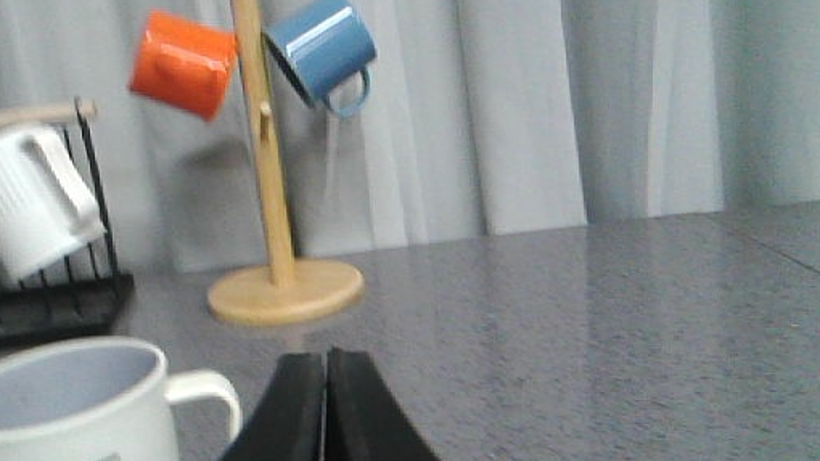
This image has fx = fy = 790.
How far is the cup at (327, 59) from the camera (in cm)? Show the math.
True span ≈ 7.3 cm
Endpoints: (291, 84), (368, 32)
Span in the image = √((368 - 291)² + (84 - 32)²) = 93 px
Distance = focal length · true span / span in the image = 790 · 7.3 / 93 = 62.0 cm
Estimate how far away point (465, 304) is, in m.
0.61
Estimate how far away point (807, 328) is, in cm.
49.0
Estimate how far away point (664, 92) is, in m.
0.73
